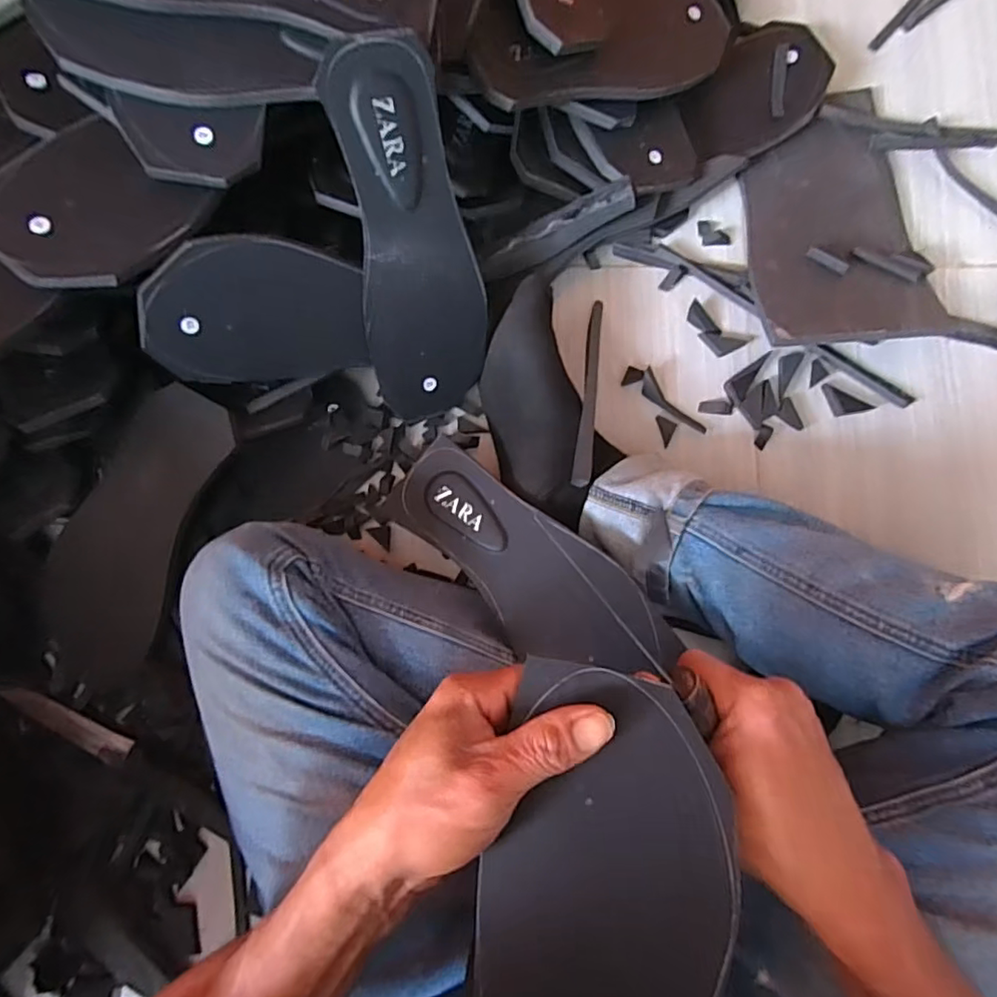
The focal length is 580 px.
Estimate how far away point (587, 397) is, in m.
0.49
